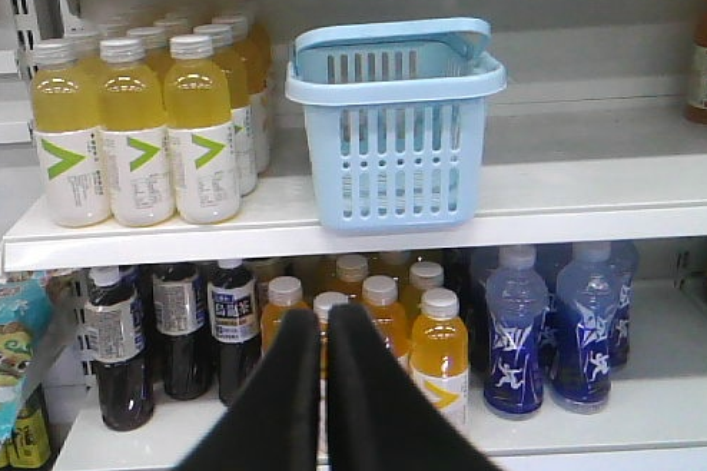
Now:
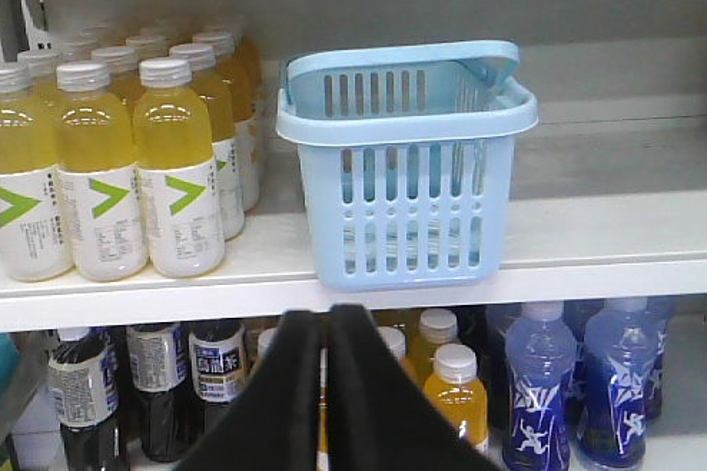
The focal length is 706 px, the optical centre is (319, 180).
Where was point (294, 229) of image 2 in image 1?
[299, 188]
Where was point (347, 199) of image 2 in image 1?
[344, 152]
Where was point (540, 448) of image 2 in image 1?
[516, 383]
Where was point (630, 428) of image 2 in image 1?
[596, 367]
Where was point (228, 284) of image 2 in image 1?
[243, 229]
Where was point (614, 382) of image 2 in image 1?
[581, 325]
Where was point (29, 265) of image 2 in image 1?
[74, 212]
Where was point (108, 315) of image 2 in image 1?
[141, 255]
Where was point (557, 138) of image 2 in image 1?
[537, 115]
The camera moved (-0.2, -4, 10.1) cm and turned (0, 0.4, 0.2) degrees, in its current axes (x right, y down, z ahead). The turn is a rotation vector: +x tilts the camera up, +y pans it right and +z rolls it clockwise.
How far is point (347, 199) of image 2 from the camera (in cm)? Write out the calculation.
In image 1: (344, 152)
Lens distortion: small
With the camera's turn undone = (344, 152) rotated by (0, -0.4, -0.2) degrees = (339, 152)
Parallax in y = 152 - 199 = -47 px
Pixels from centre = 152 - 180 = -28 px
Depth = (focal length * move down - pixels from centre * move ahead) / parallax = (706 * (-4) - (-28) * 10.1) / (-47) = (-2824 - (-282.8)) / (-47) = -2541.2 / (-47) = 54.1 cm
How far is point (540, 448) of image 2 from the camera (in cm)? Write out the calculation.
In image 1: (516, 383)
Lens distortion: small
With the camera's turn undone = (516, 383) rotated by (0, -0.4, -0.2) degrees = (511, 382)
Parallax in y = 382 - 448 = -66 px
Pixels from centre = 382 - 180 = 202 px
Depth = (focal length * move down - pixels from centre * move ahead) / parallax = (706 * (-4) - 202 * 10.1) / (-66) = (-2824 - 2040.2) / (-66) = -4864.2 / (-66) = 73.7 cm
